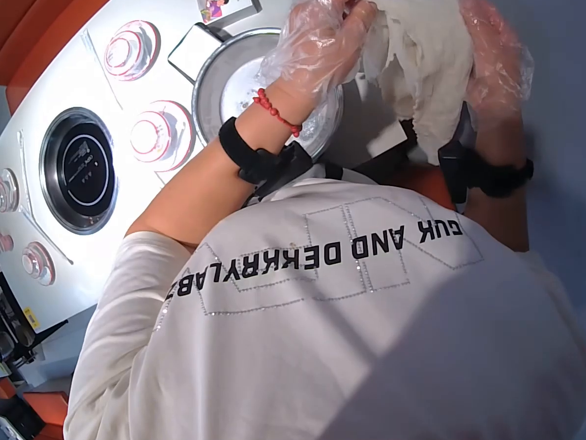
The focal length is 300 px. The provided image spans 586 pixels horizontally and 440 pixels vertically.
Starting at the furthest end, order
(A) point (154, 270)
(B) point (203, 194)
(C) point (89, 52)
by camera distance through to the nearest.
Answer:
1. (C) point (89, 52)
2. (B) point (203, 194)
3. (A) point (154, 270)

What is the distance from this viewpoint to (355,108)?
59.8 cm

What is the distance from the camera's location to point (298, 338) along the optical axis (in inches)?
6.23

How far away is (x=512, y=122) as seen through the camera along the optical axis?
8.55 inches

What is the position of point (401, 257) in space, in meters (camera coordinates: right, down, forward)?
(0.069, 0.025, 0.185)

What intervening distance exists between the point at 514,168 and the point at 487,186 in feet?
0.135

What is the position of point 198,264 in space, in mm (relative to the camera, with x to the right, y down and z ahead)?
(-65, 32, 202)

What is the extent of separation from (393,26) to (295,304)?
0.241 meters

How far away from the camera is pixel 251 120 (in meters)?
0.260

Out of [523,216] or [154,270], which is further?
[523,216]

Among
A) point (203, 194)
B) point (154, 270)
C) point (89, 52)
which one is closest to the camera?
point (154, 270)

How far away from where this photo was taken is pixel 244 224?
0.710 ft

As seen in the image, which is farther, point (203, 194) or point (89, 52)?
point (89, 52)

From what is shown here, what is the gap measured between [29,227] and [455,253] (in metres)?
1.212

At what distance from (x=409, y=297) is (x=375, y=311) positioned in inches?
0.91

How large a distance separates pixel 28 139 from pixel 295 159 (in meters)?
1.001

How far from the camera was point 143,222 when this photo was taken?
0.274 meters

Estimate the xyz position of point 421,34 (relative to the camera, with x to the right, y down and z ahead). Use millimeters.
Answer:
(116, -159, 212)

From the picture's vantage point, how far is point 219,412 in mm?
127

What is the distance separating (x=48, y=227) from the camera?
2.531 ft

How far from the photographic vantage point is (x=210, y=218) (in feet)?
0.923

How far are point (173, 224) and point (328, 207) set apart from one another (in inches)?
6.03
